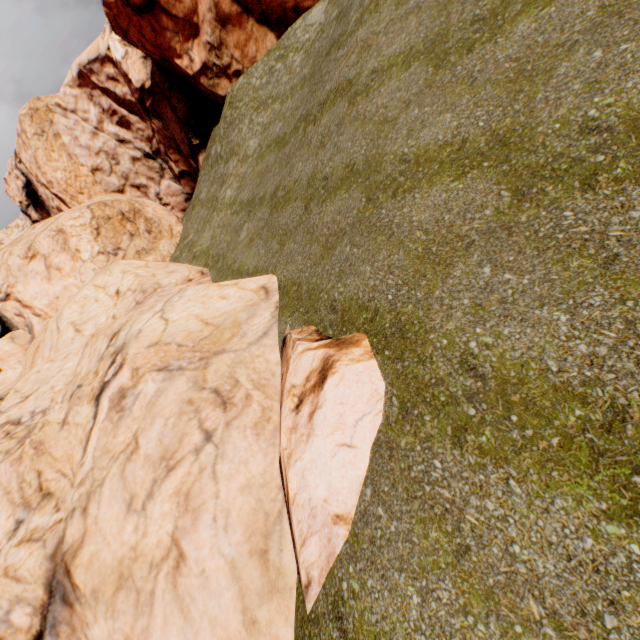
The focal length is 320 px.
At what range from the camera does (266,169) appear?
14.9 meters

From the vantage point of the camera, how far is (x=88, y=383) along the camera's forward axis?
885 centimetres

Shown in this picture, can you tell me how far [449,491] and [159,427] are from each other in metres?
5.65

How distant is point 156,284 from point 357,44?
464 inches

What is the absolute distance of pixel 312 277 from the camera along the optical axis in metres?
7.26

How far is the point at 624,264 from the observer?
299 centimetres

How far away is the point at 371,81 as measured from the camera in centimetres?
859

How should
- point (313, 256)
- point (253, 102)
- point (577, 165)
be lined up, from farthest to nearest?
point (253, 102)
point (313, 256)
point (577, 165)

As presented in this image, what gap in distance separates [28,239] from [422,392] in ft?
106

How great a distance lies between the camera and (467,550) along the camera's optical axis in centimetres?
296

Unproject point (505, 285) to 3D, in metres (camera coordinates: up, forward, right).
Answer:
(0.40, 3.73, 2.16)

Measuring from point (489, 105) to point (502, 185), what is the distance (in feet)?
5.88

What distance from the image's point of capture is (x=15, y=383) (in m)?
20.0

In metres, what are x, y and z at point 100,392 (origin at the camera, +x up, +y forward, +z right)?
(-1.85, 8.16, -5.60)

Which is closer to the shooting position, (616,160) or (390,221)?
(616,160)

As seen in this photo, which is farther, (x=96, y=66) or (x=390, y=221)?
(x=96, y=66)

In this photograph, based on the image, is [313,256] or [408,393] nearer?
[408,393]

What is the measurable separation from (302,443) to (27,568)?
616 centimetres

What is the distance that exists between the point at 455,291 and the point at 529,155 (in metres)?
2.03

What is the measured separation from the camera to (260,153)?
55.3 ft

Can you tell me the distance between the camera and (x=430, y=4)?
780cm

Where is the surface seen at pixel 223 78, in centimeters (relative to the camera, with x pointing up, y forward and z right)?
(1621, 2148, -648)

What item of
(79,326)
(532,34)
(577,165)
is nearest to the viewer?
(577,165)
